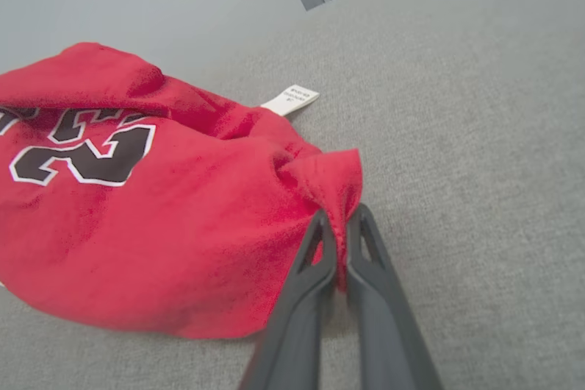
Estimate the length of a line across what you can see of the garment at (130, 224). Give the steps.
Physical size ~ 13.4 cm
Opposite edges: (97, 325), (179, 80)
Size in pixels = sqrt((179 - 97)**2 + (325 - 80)**2) = 258 px
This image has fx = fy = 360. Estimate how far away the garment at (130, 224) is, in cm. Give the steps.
Depth = focal length * physical size / size in pixels = 360 * 13.4 / 258 = 18.7 cm
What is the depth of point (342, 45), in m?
0.286
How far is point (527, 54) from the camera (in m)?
0.187
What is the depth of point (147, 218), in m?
0.163
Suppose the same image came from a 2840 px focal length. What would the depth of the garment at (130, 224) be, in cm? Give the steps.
Depth = focal length * physical size / size in pixels = 2840 * 13.4 / 258 = 147.5 cm
